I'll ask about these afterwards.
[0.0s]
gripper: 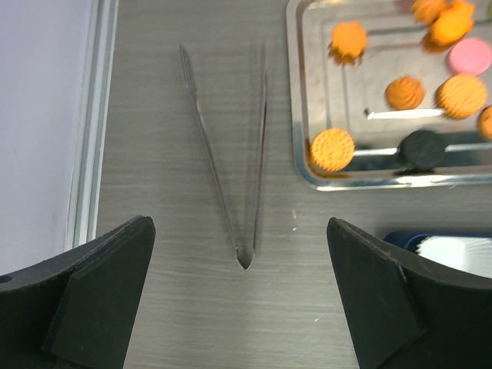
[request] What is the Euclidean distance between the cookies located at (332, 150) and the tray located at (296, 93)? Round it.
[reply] About 8 centimeters.
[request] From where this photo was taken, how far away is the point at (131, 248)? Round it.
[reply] About 12 centimeters.
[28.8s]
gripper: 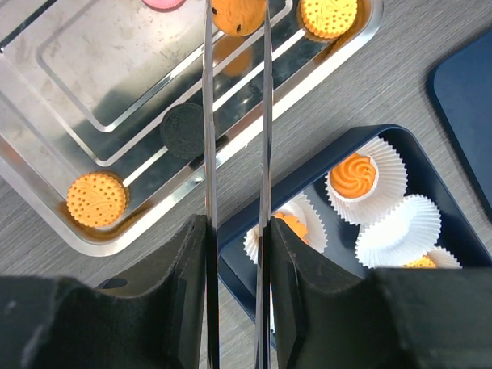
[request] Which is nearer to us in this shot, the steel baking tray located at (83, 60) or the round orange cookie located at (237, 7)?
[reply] The round orange cookie.
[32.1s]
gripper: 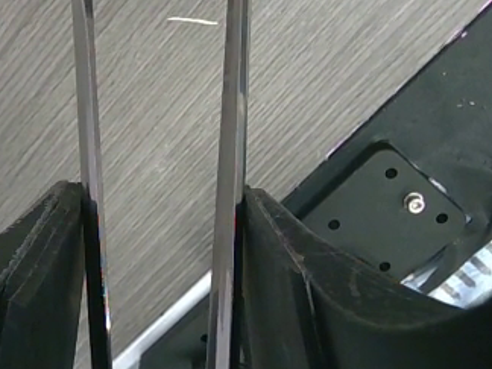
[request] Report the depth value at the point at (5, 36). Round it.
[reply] About 27 centimeters.
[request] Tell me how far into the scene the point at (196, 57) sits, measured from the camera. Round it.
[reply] About 29 centimeters.
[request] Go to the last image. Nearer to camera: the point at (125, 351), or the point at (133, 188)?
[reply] The point at (133, 188).
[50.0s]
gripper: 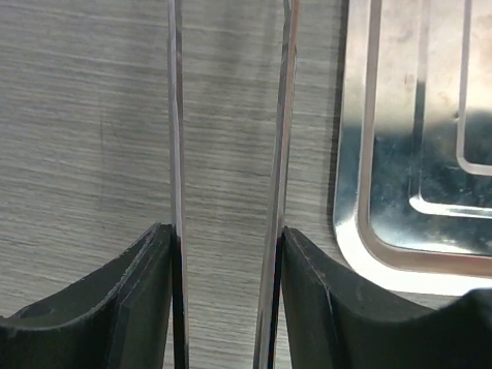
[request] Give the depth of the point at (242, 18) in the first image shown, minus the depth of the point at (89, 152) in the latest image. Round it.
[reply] 17 centimeters.
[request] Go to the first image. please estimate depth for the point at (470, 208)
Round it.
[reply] About 33 centimeters.
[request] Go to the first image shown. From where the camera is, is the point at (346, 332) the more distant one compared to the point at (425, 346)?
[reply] Yes.
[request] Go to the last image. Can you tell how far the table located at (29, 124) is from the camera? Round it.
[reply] About 22 centimeters.
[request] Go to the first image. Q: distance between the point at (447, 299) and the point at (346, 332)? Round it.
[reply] About 30 centimeters.
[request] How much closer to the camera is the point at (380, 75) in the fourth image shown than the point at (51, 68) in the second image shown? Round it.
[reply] 4 centimeters.
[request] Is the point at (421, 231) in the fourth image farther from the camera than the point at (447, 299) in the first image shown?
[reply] Yes.
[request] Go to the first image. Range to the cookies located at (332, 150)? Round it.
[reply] About 34 centimeters.
